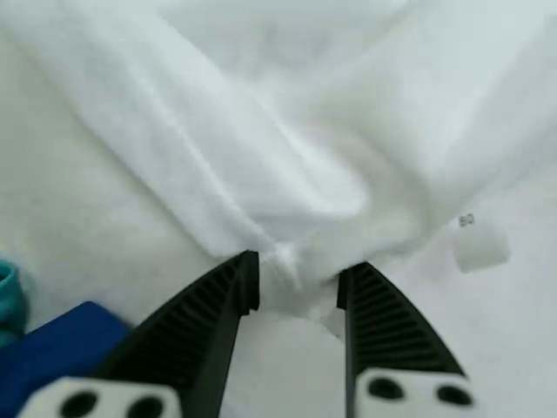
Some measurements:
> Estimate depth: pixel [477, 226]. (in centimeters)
12.8 cm
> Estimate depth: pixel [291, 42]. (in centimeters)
11.3 cm
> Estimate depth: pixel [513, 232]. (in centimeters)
12.5 cm
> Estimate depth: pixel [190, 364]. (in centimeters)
9.6 cm
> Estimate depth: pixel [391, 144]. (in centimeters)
13.4 cm
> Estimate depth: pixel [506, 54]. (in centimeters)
11.3 cm
